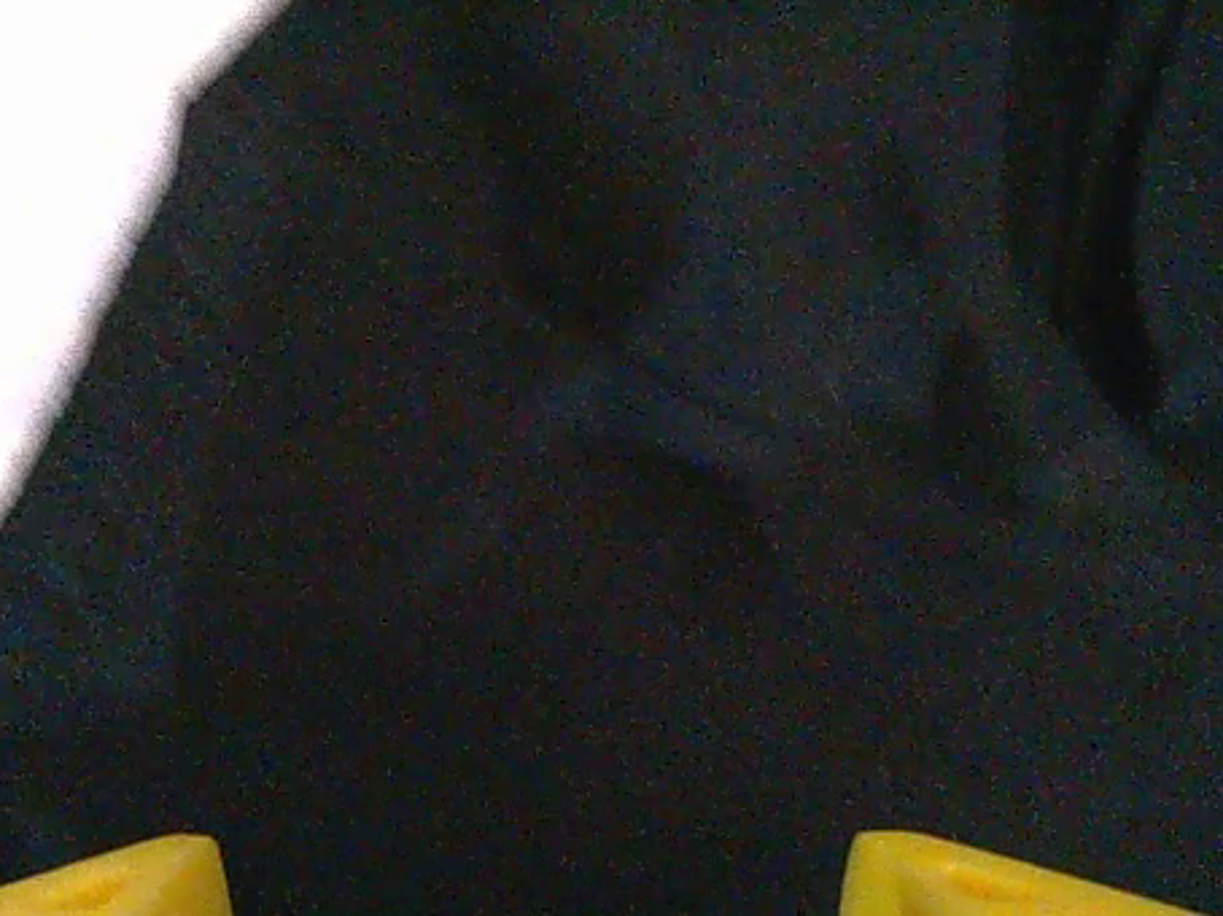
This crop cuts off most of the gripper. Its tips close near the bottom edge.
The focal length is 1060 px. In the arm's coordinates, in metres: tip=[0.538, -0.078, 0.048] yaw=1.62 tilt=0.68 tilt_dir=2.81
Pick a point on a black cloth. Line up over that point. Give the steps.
Black cloth: pixel (728, 381)
Spot straight below the gripper: (476, 851)
Error right in the picture ≈ 0.031 m
Error up in the picture ≈ 0.054 m
Picture right, in the arm's axes = (cos(yaw), sin(yaw)) = (cos(1.62), sin(1.62)) = (-0.049, 0.999)
Picture up, in the arm's axes = (-sin(yaw), cos(yaw)) = (-0.999, -0.049)
Move = error right × picture right + error up × picture up = 0.031 × (-0.049, 0.999) + 0.054 × (-0.999, -0.049) = (-0.055, 0.028) m
New position = tip + move = (0.538, -0.078) + (-0.055, 0.028) = (0.483, -0.050) m
Distance to move = √((-0.055)² + 0.028²) = 0.062 m
Lined up before moving (within 0.02 m)? 0.062 ≥ 0.02, so no
